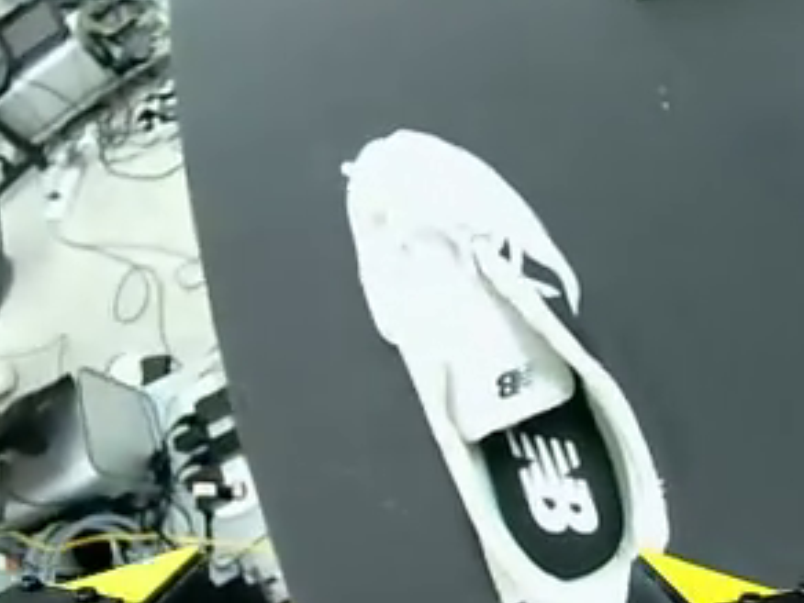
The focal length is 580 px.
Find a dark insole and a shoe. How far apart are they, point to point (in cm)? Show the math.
Dark insole: at (549, 463), depth ~ 26.8 cm
Shoe: at (469, 290), depth ~ 26.6 cm
Gap in the image plane ~ 9.0 cm
Depth gap = 26.8 - 26.6 = 0.2 cm
Total distance = sqrt(gap in the image plane**2 + depth gap**2) = sqrt(9.0**2 + 0.2**2) = 9.0 cm
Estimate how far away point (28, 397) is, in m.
0.827
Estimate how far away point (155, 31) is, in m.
1.561
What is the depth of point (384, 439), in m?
0.335
